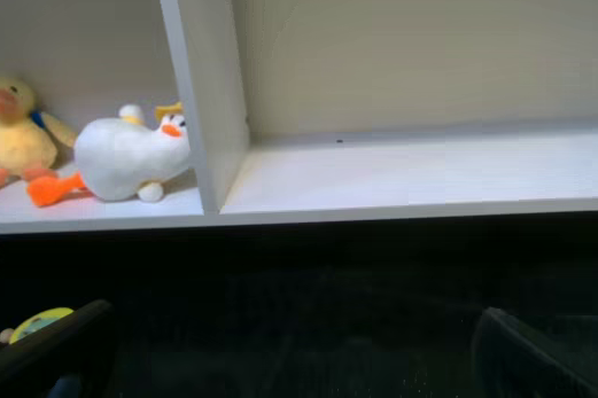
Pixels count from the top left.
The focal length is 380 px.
<question>Suppose a tracker confused the two and placed the yellow plush duck at (7, 135) at the white plush duck at (132, 157)'s location. In the image, is its error toward the right or left?</question>
<answer>right</answer>
<question>Which of left or right would make the claim 'the white plush duck at (132, 157) isn't on the gripper's ___' the truth, judging by the camera view?</question>
<answer>right</answer>
<question>Between saying the yellow plush duck at (7, 135) is on the photo's right and saying it is on the photo's left, which is the mistake, the first or the second?</question>
<answer>the first</answer>
